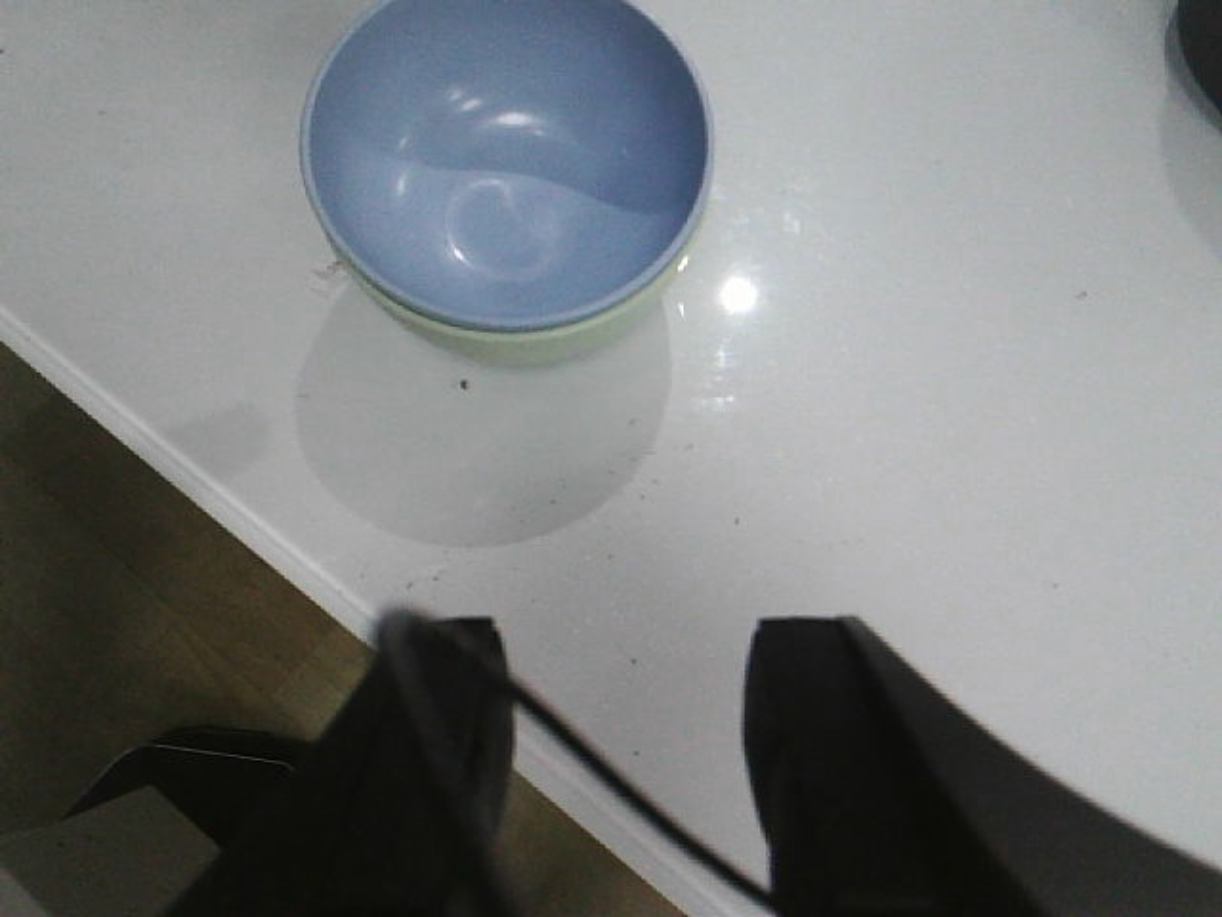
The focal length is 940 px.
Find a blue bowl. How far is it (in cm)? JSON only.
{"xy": [506, 151], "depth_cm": 37.0}
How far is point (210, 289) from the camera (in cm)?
37.1
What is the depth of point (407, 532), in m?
0.332
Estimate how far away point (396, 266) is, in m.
0.338
